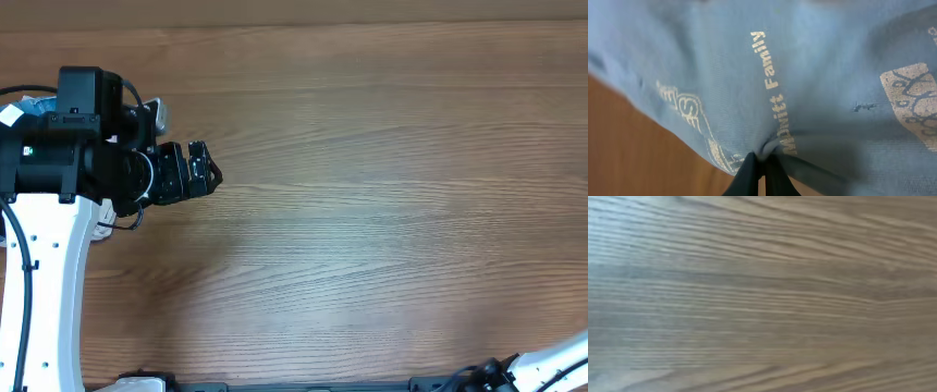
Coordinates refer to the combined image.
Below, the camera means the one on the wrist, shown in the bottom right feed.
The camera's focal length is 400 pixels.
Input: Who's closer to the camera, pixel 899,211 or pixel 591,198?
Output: Pixel 591,198 sits closer.
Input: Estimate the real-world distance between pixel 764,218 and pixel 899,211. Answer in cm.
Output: Close to 17.2 centimetres.
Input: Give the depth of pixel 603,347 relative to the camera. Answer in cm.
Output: It's roughly 32.3 centimetres from the lens.
